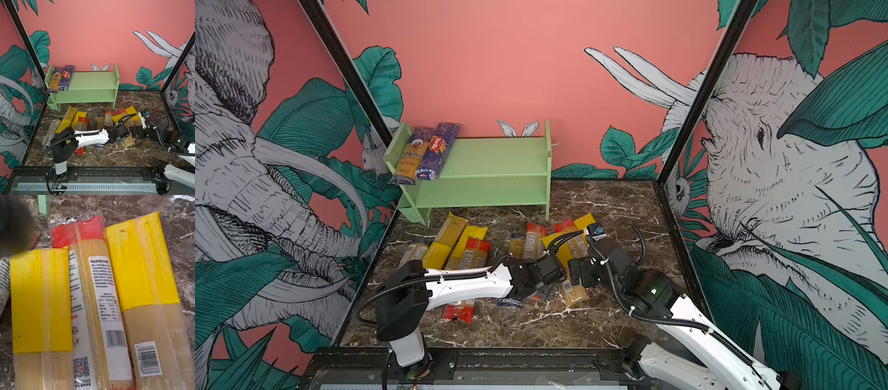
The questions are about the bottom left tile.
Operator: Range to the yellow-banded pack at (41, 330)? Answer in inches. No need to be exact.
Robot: 12 in from the camera.
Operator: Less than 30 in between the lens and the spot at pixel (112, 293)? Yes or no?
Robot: yes
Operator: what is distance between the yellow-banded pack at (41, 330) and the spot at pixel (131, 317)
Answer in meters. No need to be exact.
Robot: Estimated: 0.12 m.
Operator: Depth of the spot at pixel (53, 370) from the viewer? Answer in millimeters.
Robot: It's roughly 290 mm from the lens.
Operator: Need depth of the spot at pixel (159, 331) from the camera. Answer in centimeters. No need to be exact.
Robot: 33 cm.
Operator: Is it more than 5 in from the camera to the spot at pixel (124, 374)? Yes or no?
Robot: yes
